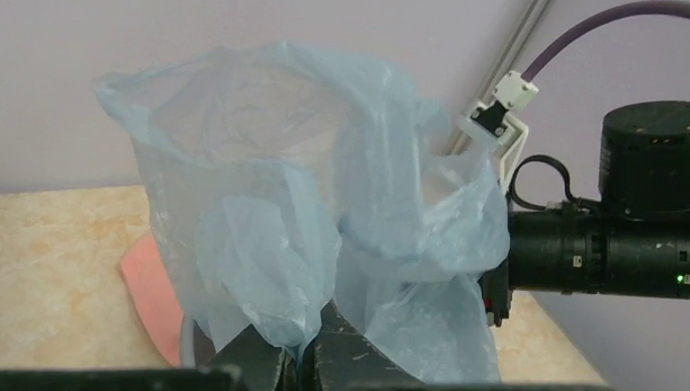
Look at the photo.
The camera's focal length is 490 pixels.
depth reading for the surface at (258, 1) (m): 0.688
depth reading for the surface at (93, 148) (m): 0.711
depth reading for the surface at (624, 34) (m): 0.826
